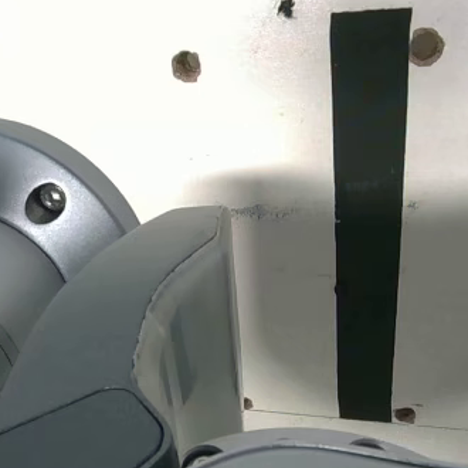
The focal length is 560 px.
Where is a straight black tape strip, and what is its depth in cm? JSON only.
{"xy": [369, 213], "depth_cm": 17.0}
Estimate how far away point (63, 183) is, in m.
0.173
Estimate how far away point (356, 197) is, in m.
0.168
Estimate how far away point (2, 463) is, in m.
0.067
